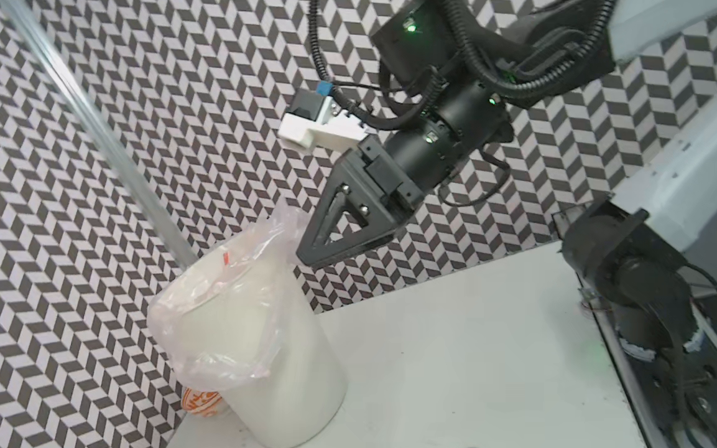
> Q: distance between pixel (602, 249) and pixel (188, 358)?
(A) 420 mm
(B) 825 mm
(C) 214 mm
(A)
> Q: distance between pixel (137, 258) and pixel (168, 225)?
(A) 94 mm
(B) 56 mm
(A)
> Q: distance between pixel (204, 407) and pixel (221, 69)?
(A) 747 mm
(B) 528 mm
(B)
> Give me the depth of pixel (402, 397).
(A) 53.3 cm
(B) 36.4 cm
(A)
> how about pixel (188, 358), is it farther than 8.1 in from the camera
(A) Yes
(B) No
(A)
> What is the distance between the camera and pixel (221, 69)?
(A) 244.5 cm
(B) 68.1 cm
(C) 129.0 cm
(B)
